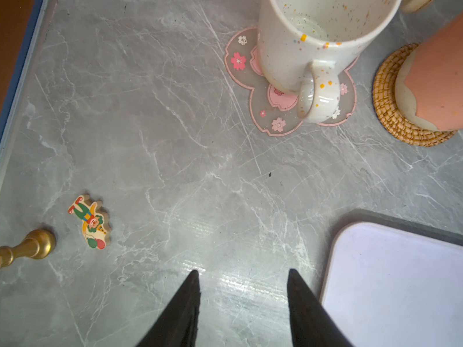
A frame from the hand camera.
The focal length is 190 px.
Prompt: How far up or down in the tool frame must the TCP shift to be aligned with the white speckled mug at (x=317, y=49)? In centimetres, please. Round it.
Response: Up by 10 centimetres.

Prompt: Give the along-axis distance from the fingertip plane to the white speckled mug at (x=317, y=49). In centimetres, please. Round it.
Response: About 8 centimetres.

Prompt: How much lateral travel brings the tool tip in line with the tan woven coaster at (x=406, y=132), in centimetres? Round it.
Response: Right by 18 centimetres.

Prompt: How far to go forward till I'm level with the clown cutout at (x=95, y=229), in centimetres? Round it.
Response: About 9 centimetres.

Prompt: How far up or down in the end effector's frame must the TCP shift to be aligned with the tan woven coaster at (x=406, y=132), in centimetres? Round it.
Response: Up by 3 centimetres.

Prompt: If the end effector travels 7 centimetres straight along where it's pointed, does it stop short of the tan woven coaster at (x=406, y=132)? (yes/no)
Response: Yes.

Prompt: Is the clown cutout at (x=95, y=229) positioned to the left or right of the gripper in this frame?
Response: Left.

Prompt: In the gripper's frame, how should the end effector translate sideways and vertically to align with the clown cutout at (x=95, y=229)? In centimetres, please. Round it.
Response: Left by 16 centimetres, down by 6 centimetres.

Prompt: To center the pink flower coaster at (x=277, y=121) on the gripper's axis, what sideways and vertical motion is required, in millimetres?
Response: Right by 35 millimetres, up by 37 millimetres.

